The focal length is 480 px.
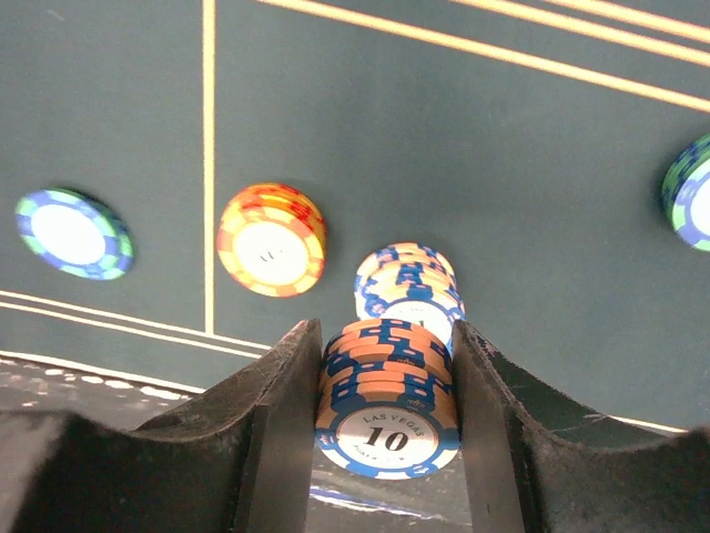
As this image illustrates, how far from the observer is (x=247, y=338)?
0.237m

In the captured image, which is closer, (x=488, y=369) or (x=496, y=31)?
(x=488, y=369)

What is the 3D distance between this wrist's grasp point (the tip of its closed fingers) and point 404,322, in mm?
13

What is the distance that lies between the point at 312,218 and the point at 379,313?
4.5 centimetres

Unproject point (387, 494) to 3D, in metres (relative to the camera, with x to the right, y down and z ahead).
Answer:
(0.020, 0.138, 0.289)

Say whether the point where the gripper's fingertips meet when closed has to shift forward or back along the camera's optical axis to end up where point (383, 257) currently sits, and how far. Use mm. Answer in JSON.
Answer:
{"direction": "forward", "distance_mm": 43}

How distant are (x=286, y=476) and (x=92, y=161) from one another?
0.156 metres

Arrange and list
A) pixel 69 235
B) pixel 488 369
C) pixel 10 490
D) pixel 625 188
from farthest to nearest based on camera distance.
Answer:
pixel 69 235 > pixel 625 188 > pixel 488 369 > pixel 10 490

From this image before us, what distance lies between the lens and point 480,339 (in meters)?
0.124

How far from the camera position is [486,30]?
150 millimetres

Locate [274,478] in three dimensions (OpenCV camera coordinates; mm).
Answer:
(-15, 39, 89)

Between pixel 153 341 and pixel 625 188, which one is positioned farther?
pixel 153 341

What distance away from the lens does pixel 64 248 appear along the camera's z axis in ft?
0.697

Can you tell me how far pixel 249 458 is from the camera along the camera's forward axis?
0.075 m

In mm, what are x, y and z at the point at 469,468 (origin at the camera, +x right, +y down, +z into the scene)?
(30, 52, 121)

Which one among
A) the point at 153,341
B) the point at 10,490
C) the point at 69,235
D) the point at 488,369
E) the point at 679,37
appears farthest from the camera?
the point at 153,341

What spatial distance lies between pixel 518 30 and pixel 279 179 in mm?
99

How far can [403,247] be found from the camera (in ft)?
0.630

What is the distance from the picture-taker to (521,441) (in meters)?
0.071

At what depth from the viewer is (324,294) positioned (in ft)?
0.710

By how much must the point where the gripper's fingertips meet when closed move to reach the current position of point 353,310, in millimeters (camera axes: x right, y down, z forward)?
(-10, -8, 71)

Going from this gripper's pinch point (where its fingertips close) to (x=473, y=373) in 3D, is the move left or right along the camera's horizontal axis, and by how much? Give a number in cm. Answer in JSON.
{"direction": "right", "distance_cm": 1.8}

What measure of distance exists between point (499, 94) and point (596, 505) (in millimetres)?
140

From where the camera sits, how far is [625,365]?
0.215 meters

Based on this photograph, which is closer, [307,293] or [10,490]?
[10,490]

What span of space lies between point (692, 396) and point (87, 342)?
30.4cm

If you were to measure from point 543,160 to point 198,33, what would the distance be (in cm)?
12.6
